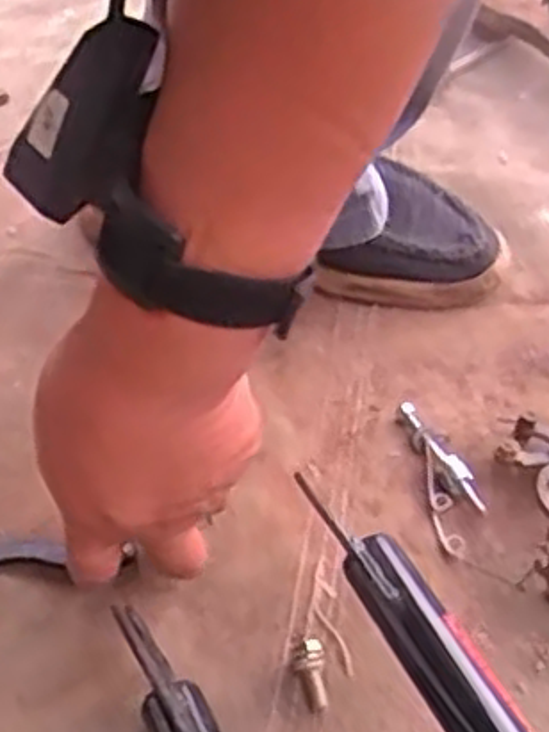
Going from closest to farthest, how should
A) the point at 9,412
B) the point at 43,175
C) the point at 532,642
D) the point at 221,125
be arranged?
the point at 221,125 < the point at 43,175 < the point at 532,642 < the point at 9,412

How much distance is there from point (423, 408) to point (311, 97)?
296 mm

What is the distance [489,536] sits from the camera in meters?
0.539

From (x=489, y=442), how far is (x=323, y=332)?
0.132 m

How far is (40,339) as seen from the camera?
2.150 ft

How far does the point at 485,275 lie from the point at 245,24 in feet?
1.160

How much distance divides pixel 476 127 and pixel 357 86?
49.3cm

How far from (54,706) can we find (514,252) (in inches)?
15.51

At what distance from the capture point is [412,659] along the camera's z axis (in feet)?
1.407

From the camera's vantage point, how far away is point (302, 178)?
1.131 ft

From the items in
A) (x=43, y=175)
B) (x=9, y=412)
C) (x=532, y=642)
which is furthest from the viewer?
(x=9, y=412)

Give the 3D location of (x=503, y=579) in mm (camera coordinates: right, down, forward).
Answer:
(112, 104, 514)

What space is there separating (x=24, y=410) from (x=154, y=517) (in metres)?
0.199

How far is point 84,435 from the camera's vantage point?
0.417 m

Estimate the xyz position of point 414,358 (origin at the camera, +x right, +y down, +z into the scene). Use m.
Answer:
(0.083, -0.004, 0.630)

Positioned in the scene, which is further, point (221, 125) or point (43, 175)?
point (43, 175)

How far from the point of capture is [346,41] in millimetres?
316

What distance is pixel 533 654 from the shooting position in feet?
1.593

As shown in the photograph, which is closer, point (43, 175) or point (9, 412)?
point (43, 175)

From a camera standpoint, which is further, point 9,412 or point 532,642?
point 9,412

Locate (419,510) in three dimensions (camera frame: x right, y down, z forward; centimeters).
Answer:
(7.5, 7.5, 55.1)

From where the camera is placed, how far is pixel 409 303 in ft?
2.147

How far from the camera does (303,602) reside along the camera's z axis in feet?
1.697
